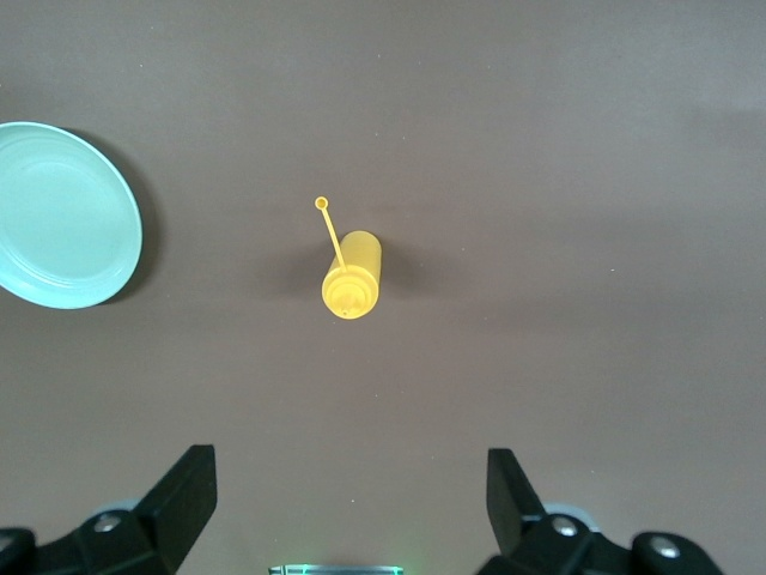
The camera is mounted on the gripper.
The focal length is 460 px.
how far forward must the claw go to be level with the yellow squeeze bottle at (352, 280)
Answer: 216 mm
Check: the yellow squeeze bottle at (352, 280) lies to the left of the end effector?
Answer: Yes
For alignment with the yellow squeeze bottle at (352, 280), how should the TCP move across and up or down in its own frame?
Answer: Left: 14 mm, then up: 42 mm
